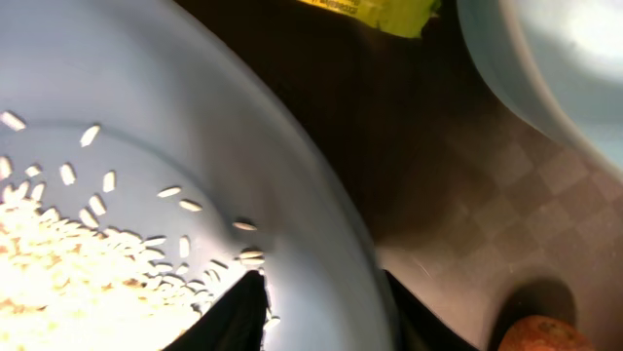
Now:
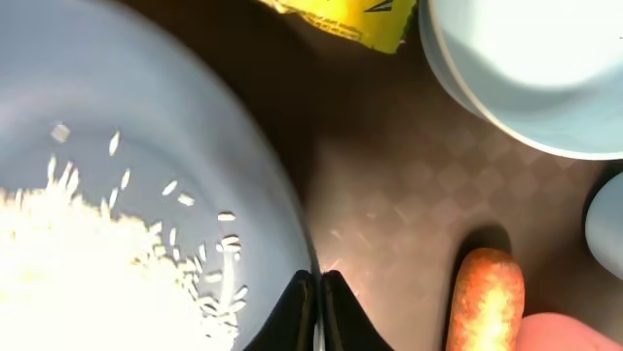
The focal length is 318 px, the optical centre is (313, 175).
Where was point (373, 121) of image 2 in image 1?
[382, 138]
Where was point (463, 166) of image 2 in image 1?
[513, 201]
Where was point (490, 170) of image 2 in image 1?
[551, 206]
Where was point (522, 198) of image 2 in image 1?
[597, 246]
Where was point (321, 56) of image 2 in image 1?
[307, 44]
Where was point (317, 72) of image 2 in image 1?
[301, 68]
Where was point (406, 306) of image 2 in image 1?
out of view
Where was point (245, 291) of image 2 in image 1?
out of view
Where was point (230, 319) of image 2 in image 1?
out of view
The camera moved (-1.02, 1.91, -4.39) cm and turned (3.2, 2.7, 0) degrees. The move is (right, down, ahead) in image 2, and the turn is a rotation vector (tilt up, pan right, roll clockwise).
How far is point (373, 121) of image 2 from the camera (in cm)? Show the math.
Match in image 1: (382, 138)
Lens distortion: small
Without the rotation = (382, 138) rotated by (-3.2, -2.7, 0) degrees = (366, 156)
Shift in y = 156 - 121 = 35 px
Pixels from centre = 156 - 175 = -19 px
Depth = (focal length * move down - pixels from centre * move ahead) / shift = (318 * 1.91 - (-19) * (-4.39)) / 35 = (607.38 - 83.41) / 35 = 523.97 / 35 = 15.0 cm
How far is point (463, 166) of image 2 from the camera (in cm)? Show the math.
Match in image 1: (513, 201)
Lens distortion: small
Without the rotation = (513, 201) rotated by (-3.2, -2.7, 0) degrees = (494, 218)
Shift in y = 218 - 166 = 52 px
Pixels from centre = 218 - 175 = 43 px
Depth = (focal length * move down - pixels from centre * move ahead) / shift = (318 * 1.91 - 43 * (-4.39)) / 52 = (607.38 - (-188.77)) / 52 = 796.15 / 52 = 15.3 cm
